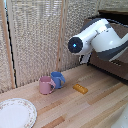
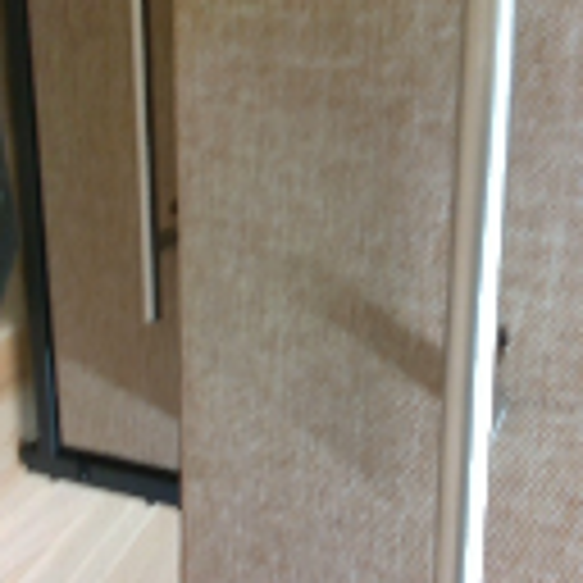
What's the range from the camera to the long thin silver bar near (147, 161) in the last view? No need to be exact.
36 cm

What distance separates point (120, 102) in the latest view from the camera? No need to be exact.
37 cm

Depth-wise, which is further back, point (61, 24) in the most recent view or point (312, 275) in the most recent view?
point (61, 24) in the most recent view

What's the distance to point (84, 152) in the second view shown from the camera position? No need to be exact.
39 cm

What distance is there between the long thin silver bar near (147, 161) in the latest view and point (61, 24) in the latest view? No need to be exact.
10 cm

